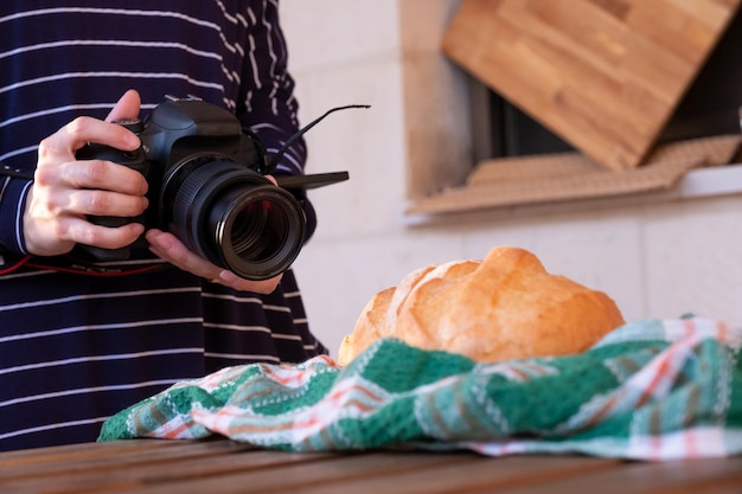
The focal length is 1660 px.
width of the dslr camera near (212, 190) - 0.14m
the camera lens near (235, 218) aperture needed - 0.08m
